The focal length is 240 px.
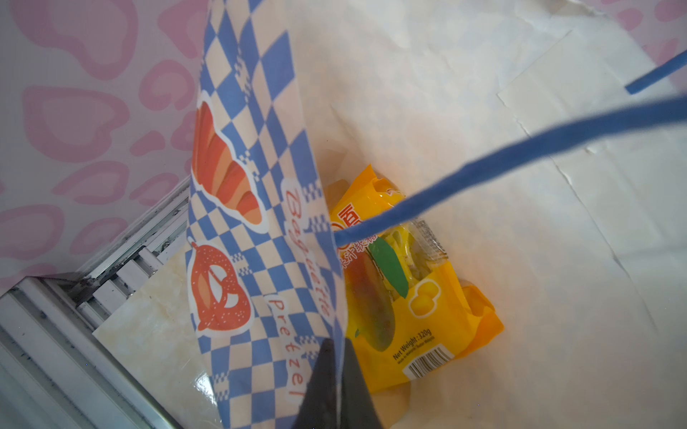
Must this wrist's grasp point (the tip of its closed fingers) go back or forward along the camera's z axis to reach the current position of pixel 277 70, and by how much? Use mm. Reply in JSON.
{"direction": "back", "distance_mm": 27}

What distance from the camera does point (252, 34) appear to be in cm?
7.0

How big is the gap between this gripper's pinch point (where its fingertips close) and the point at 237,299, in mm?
89

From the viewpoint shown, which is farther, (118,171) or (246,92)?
(118,171)

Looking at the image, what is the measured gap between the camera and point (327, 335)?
0.349 feet

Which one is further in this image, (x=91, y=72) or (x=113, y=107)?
(x=113, y=107)

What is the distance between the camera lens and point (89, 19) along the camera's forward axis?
0.581ft

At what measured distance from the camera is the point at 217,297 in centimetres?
16.5

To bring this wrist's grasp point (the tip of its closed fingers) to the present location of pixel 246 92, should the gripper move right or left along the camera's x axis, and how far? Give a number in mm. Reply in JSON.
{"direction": "left", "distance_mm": 33}

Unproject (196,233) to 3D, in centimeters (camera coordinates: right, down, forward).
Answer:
(-9.5, 1.2, 16.4)

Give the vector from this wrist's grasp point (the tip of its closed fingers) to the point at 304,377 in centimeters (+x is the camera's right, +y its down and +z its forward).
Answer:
(-1.6, 3.0, 3.3)

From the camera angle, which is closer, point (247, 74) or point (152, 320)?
point (247, 74)

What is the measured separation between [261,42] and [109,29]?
0.719 feet

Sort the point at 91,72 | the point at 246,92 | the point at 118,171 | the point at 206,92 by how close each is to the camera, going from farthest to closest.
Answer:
the point at 118,171
the point at 91,72
the point at 206,92
the point at 246,92

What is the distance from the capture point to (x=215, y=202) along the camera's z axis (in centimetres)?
13.9

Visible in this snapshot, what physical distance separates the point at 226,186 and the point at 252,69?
0.221 ft

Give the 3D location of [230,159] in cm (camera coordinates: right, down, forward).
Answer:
(-5.2, -2.5, 11.8)

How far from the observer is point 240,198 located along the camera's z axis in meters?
0.12

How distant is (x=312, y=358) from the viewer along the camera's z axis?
0.389ft

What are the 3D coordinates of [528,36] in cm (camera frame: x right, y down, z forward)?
(8.7, -7.5, 10.8)

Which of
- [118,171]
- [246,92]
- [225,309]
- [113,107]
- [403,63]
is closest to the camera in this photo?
[246,92]

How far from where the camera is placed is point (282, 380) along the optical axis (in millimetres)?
139

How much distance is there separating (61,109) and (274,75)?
0.25 m

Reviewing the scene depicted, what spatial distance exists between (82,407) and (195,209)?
0.854 feet

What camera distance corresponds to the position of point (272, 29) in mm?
64

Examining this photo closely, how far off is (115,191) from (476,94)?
368 millimetres

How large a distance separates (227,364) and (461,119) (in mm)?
202
